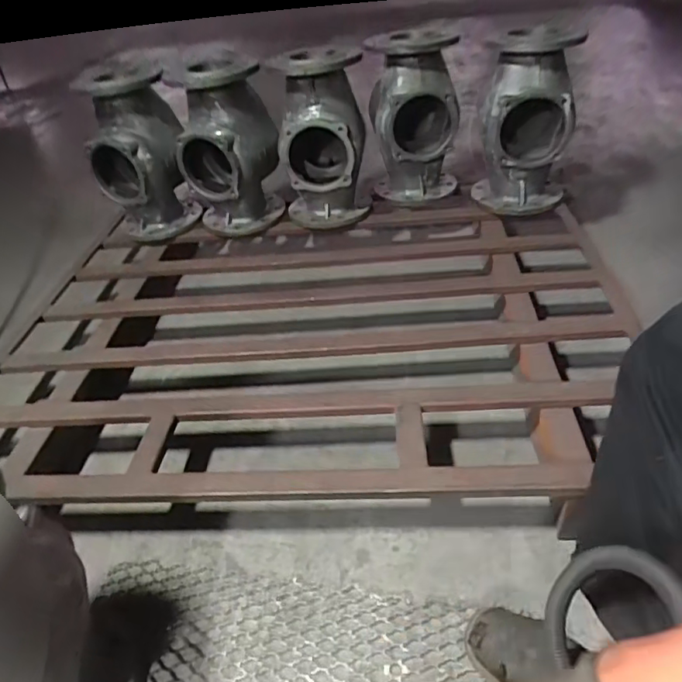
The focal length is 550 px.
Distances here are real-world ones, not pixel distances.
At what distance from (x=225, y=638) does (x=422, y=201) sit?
1.069 meters

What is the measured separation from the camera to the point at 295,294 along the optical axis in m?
1.159

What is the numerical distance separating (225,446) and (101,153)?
760 millimetres

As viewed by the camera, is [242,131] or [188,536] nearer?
[188,536]

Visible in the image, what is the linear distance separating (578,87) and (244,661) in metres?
2.301

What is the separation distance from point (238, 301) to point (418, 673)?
0.772 metres

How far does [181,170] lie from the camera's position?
134.3 centimetres

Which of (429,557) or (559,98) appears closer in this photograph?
(429,557)

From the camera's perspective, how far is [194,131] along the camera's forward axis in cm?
124.3

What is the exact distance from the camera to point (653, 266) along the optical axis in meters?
1.285

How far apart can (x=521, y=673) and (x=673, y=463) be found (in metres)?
0.322

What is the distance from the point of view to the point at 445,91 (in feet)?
4.007

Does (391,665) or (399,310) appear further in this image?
(399,310)

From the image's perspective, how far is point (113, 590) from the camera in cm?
81.0

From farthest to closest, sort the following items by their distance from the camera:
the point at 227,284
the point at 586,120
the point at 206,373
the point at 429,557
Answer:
the point at 586,120 > the point at 227,284 > the point at 206,373 > the point at 429,557

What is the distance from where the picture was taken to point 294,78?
1.168 metres

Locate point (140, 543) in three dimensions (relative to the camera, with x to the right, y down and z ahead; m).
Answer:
(-0.317, 0.321, 0.874)

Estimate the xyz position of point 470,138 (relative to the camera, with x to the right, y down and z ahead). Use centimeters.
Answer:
(49.1, -77.2, 210.4)

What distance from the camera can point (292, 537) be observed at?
845 mm

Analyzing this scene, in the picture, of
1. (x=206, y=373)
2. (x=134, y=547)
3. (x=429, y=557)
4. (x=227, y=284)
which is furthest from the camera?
(x=227, y=284)

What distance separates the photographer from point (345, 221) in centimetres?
137.3

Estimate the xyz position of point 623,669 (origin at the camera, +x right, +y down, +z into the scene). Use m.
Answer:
(0.153, 0.178, 0.300)

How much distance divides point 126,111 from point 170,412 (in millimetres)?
746
